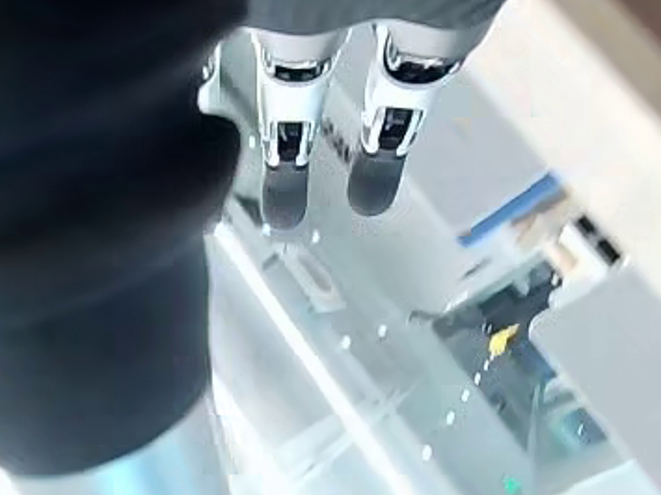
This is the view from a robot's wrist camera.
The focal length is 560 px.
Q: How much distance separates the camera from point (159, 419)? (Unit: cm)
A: 7.0 cm.
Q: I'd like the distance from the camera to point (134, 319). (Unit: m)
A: 0.060 m.
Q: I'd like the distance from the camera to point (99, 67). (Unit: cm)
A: 5.0 cm.
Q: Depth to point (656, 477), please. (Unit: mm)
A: 1173 mm.
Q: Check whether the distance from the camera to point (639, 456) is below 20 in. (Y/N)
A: N.
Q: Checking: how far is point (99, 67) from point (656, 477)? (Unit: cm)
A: 137.2 cm.
